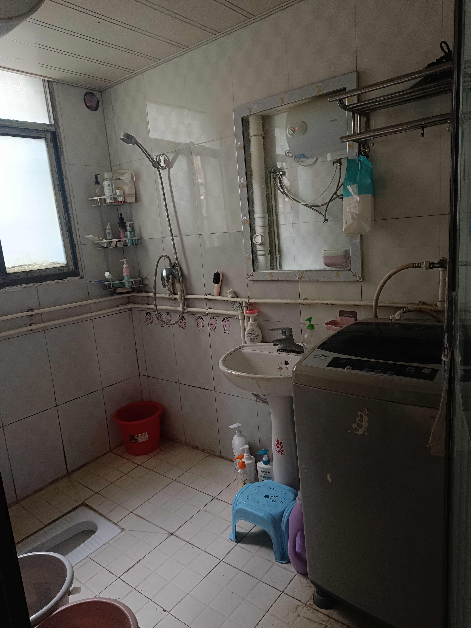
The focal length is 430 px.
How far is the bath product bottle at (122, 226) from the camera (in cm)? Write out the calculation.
Opposite edges: (121, 212), (124, 245)
True size ≈ 19.9 cm
Apparent size = √((124 - 121)² + (245 - 212)²) = 33 px
Distance = focal length · true size / apparent size = 430 · 19.9 / 33 = 259.3 cm
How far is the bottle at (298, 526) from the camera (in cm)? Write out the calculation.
Opposite edges: (298, 490), (305, 574)
True size ≈ 33.3 cm
Apparent size = √((305 - 298)² + (574 - 490)²) = 84 px
Distance = focal length · true size / apparent size = 430 · 33.3 / 84 = 170.5 cm
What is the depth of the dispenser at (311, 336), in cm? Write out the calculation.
Opposite edges: (310, 317), (306, 352)
True size ≈ 14.9 cm
Apparent size = √((310 - 306)² + (352 - 317)²) = 35 px
Distance = focal length · true size / apparent size = 430 · 14.9 / 35 = 183.1 cm
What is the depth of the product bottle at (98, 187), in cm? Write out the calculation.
Opposite edges: (94, 174), (102, 204)
True size ≈ 18.2 cm
Apparent size = √((102 - 94)² + (204 - 174)²) = 31 px
Distance = focal length · true size / apparent size = 430 · 18.2 / 31 = 252.5 cm
